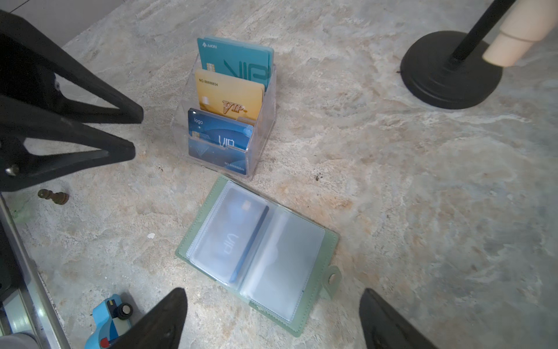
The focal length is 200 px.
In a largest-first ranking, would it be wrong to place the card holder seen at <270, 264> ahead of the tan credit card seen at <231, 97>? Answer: no
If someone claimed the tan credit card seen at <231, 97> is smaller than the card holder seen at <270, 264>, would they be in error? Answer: no
